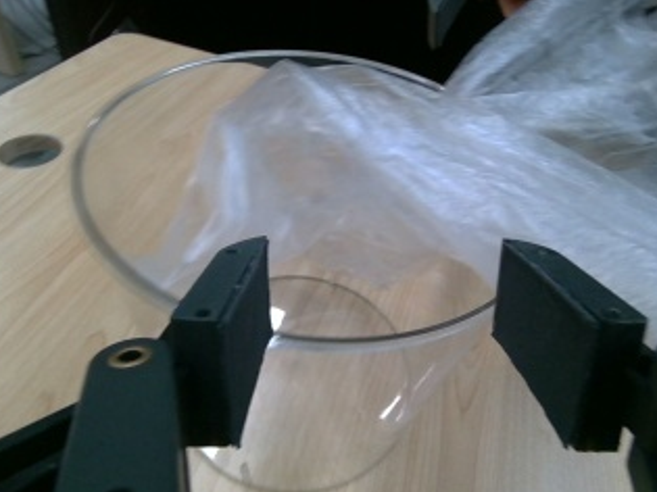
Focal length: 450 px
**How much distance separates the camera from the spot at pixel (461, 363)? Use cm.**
29.0 centimeters, roughly.

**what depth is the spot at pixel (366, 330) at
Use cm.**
30.1 centimeters, roughly.

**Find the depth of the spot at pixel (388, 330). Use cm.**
The camera is 30.3 centimeters from the spot at pixel (388, 330).

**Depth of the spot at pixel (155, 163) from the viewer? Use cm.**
39.8 centimeters.

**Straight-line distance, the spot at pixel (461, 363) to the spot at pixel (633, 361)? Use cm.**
Around 23.4 centimeters.

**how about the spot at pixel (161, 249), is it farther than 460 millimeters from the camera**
no

